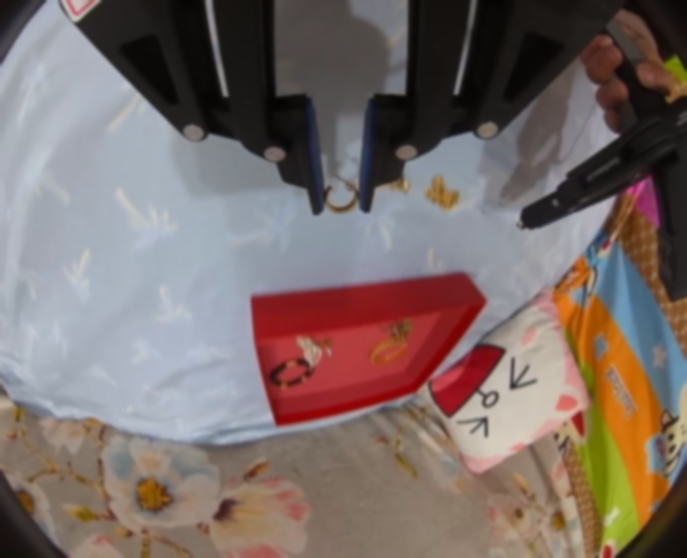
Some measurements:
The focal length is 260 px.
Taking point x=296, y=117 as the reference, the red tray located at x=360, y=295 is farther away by 17.3 centimetres.
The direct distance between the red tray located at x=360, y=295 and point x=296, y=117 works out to 18.8 centimetres.
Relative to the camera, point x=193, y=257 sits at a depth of 17.7 centimetres.
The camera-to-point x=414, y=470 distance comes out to 41.8 centimetres.
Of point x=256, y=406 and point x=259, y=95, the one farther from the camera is point x=256, y=406.
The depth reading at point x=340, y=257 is 22.2 centimetres.
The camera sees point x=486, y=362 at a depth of 44.9 centimetres.
